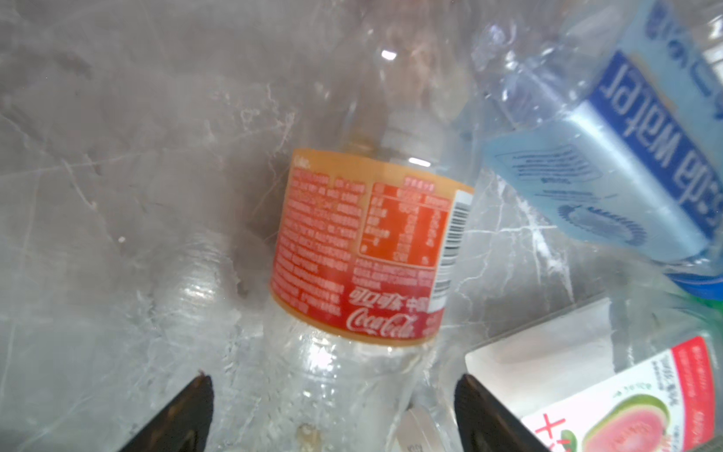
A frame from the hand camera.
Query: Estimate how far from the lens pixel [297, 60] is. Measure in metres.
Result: Roughly 0.121 m from the viewpoint.
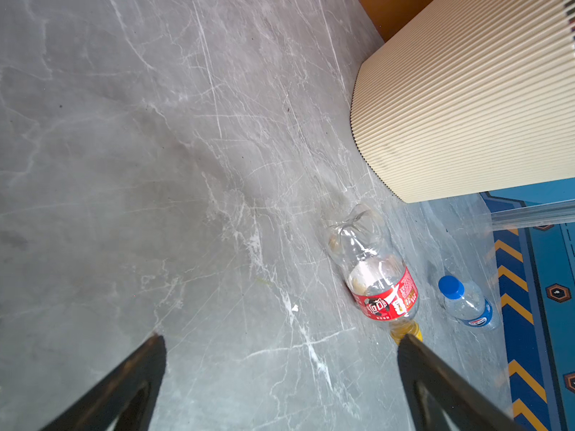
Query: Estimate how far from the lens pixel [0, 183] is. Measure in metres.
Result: Roughly 0.120 m from the viewpoint.
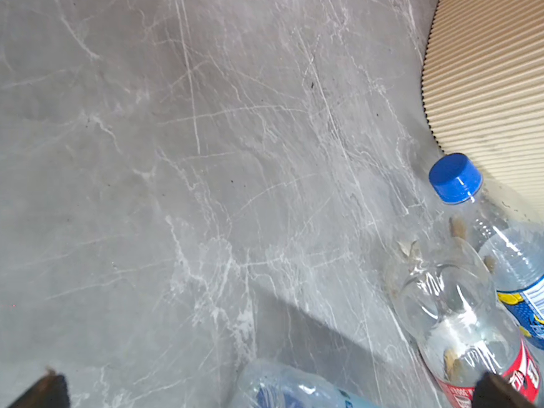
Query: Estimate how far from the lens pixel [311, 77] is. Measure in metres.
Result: Roughly 0.273 m from the viewpoint.
